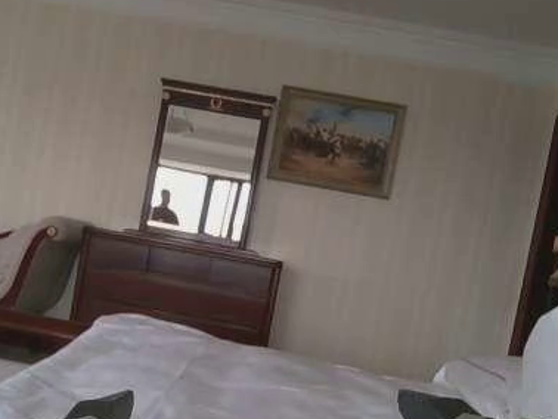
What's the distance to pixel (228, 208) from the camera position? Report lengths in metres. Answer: approx. 3.729 m
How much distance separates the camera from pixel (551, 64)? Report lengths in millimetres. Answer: approx. 3911 mm
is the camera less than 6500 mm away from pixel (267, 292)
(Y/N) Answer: Y
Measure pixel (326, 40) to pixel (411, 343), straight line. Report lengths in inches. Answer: approx. 79.2 in
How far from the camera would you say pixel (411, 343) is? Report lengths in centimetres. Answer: approx. 375.0 cm
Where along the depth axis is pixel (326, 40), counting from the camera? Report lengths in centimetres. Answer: approx. 386.0 cm
